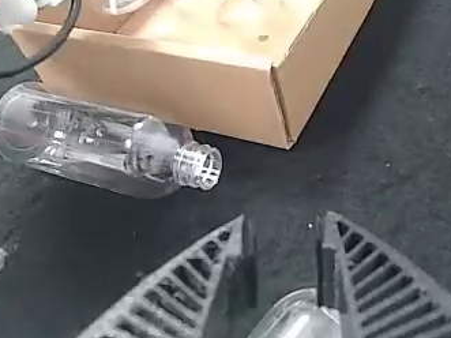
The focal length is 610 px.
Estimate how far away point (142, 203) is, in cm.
27.0
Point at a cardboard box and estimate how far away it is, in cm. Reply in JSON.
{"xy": [165, 63], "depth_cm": 26.5}
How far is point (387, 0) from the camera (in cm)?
33.8
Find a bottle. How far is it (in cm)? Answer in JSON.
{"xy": [123, 151], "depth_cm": 26.0}
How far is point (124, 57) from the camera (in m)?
0.275
